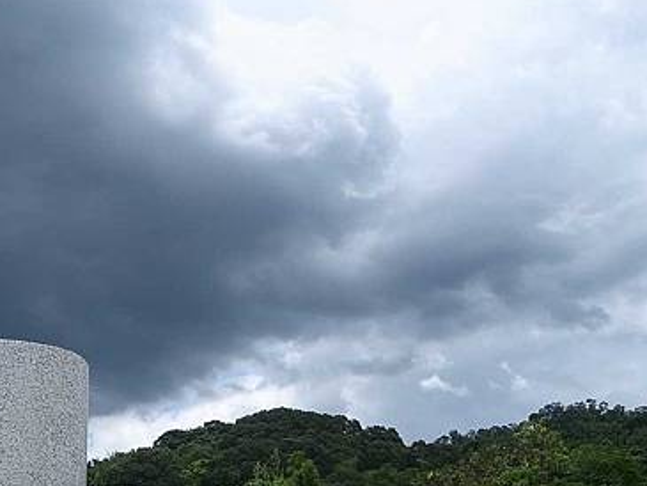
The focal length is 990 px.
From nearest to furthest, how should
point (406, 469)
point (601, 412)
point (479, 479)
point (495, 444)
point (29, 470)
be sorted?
point (29, 470) < point (479, 479) < point (495, 444) < point (406, 469) < point (601, 412)

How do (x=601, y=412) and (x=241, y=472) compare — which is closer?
(x=241, y=472)

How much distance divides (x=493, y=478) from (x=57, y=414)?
64.9 ft

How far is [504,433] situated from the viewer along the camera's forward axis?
213 ft

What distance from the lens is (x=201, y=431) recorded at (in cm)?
6604

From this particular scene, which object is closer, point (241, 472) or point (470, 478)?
point (470, 478)

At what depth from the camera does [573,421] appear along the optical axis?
228ft

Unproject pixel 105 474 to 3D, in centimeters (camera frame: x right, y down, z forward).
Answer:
(-1138, 1208, 5081)

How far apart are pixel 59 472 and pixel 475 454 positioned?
75.1ft

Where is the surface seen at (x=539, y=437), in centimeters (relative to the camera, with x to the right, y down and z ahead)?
(992, 892, 4508)

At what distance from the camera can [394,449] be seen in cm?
6003

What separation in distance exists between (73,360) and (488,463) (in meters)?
21.4

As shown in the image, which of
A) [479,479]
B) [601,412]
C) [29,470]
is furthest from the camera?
[601,412]

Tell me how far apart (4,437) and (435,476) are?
22.1 meters

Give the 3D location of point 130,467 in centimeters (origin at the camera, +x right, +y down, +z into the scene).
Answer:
(-1061, 1232, 5347)

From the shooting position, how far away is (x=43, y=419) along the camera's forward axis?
2241 centimetres

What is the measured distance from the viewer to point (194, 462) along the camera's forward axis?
5195 cm

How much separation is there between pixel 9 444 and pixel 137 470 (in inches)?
1266

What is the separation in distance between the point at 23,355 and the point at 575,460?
2180 centimetres

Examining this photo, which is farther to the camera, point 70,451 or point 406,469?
point 406,469

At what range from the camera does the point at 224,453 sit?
179 feet

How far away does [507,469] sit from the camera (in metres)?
38.3

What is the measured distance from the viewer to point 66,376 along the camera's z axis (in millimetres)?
23087
